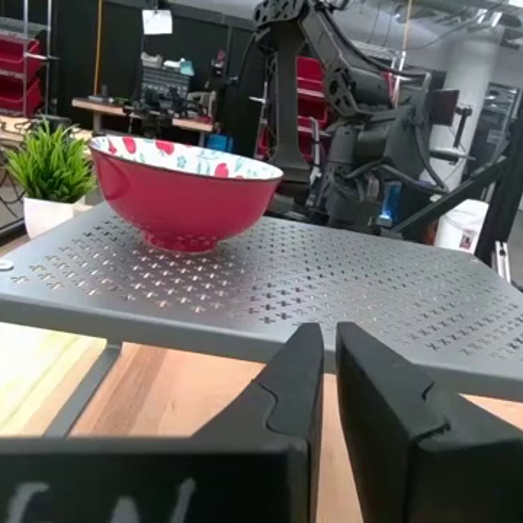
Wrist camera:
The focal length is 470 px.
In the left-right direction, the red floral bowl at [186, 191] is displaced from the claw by 6 centimetres left.
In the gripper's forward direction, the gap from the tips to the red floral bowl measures 14 centimetres.
